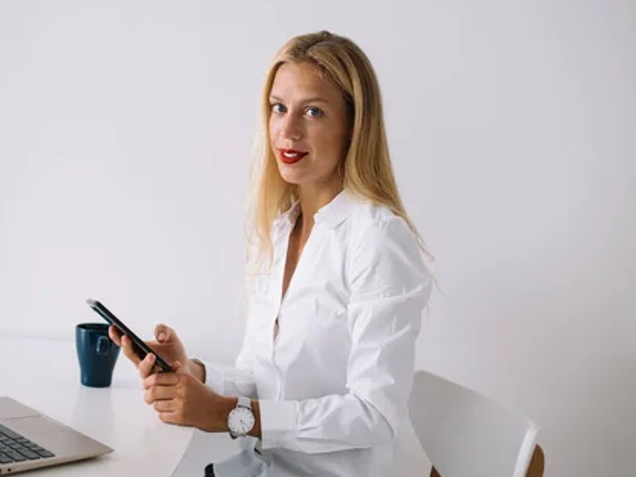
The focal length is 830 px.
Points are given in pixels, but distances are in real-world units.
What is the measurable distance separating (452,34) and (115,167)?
0.81 m

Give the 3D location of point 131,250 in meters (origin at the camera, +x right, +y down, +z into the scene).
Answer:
(-0.43, 0.03, 1.89)

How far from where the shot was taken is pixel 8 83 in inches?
74.5

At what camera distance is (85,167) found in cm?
189

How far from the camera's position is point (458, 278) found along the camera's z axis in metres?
1.84

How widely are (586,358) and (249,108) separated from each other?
36.3 inches

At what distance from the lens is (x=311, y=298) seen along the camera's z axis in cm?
144

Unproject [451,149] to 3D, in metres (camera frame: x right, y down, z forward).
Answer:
(0.29, -0.19, 1.83)

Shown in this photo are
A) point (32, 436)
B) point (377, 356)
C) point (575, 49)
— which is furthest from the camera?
point (575, 49)

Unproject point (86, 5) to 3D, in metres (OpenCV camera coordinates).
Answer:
(-0.52, -0.53, 1.88)

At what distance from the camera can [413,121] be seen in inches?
71.8

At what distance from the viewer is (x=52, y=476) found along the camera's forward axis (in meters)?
0.96

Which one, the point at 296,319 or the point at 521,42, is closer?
the point at 296,319

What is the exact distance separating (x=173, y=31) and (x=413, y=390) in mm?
954

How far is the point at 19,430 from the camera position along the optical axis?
3.60 ft

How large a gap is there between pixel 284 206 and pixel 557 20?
0.72 m

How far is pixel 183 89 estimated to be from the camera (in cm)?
186

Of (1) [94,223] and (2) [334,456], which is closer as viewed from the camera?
(2) [334,456]

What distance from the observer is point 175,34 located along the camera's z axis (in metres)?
1.86

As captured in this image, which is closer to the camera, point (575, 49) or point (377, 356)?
point (377, 356)

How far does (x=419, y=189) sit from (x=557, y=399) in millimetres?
553

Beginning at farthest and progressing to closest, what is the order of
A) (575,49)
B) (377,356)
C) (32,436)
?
(575,49) > (377,356) > (32,436)

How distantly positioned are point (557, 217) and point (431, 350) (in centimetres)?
40
